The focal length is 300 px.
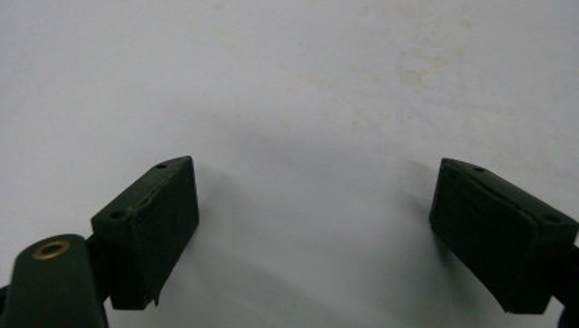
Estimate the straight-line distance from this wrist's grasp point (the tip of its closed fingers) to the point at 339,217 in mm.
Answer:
18

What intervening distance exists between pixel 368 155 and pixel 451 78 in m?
0.057

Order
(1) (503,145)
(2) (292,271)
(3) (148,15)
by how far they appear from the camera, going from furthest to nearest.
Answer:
1. (3) (148,15)
2. (1) (503,145)
3. (2) (292,271)

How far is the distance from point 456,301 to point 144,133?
125mm

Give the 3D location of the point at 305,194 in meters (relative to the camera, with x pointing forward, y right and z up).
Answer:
(0.106, 0.006, -0.011)

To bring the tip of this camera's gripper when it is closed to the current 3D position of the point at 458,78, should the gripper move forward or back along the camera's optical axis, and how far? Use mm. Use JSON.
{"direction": "forward", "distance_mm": 19}

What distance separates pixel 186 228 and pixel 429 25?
0.147m

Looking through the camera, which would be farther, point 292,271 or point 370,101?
point 370,101

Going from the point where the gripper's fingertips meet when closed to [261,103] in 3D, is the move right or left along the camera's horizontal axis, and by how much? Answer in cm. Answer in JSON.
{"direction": "left", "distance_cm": 2.0}

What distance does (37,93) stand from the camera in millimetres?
125

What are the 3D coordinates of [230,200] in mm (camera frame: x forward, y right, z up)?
(105, -21, -13)

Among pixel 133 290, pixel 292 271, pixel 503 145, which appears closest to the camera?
pixel 133 290

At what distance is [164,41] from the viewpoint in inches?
5.51

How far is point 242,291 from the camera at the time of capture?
9.2 cm

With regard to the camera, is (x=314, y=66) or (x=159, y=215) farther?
(x=314, y=66)

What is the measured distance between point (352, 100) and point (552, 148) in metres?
0.080

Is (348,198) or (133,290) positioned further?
(348,198)

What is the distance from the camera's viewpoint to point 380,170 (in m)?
0.111

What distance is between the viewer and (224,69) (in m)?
0.132

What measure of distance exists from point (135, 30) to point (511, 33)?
18.4 cm

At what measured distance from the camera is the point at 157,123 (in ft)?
0.390

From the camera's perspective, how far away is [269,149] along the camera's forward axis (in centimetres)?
11.4

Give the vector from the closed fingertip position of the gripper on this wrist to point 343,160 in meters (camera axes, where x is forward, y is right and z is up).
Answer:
(0.000, 0.012, 0.008)

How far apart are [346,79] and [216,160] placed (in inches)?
2.60

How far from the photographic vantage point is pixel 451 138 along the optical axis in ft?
0.386

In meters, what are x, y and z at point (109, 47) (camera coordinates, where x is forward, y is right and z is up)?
(0.138, -0.084, 0.054)

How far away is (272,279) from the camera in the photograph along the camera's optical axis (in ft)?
0.306
